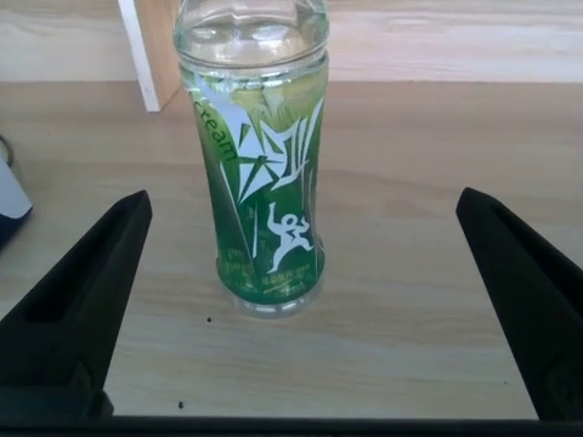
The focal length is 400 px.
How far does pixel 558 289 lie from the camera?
0.278ft

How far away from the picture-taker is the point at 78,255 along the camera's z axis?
8.7cm

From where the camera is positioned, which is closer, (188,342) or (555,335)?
(555,335)

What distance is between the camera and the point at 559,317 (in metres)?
0.08

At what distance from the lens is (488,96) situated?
18.13 inches

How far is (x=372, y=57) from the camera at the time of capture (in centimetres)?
49.0

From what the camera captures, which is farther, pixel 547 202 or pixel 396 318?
pixel 547 202

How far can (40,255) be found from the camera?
303mm

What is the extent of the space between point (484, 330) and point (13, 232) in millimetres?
362

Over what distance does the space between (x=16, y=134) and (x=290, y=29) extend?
1.514 feet

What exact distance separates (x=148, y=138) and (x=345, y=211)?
245 millimetres

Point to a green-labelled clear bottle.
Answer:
[260, 158]

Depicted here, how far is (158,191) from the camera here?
35.9 centimetres

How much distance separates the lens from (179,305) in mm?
260

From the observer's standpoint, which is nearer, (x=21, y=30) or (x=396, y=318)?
(x=396, y=318)

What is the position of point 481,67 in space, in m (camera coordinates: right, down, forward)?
(0.224, -0.179, 0.476)

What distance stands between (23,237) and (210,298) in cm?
18.2

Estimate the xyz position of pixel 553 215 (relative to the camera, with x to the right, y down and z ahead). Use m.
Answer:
(0.201, -0.002, 0.313)
